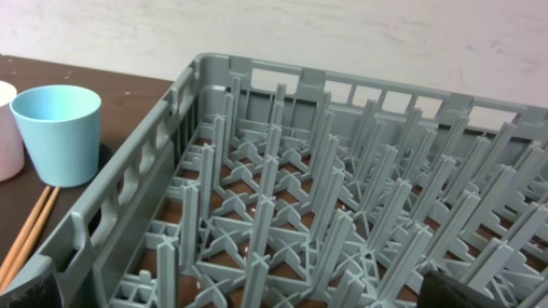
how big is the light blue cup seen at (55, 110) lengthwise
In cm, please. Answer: 10.1 cm
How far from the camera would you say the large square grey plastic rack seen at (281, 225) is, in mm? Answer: 340 mm
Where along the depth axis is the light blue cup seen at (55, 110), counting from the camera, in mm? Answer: 354 mm
